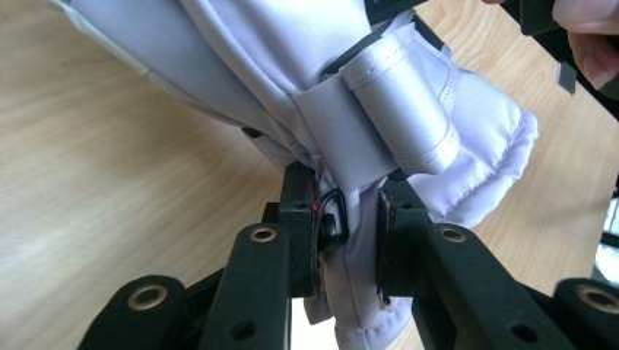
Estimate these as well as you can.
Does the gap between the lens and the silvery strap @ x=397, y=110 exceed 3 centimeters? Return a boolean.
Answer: True
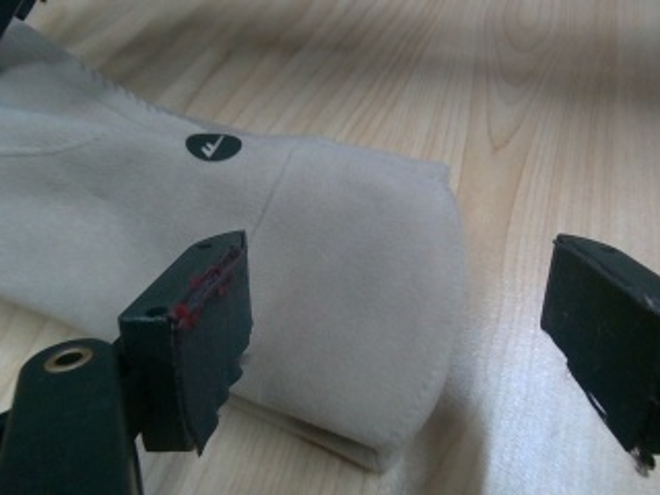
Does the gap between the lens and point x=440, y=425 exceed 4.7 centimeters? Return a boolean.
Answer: True
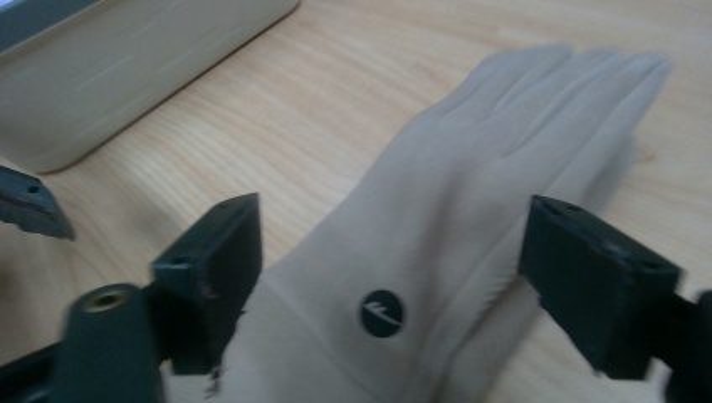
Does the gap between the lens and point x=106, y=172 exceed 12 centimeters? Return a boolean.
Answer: True
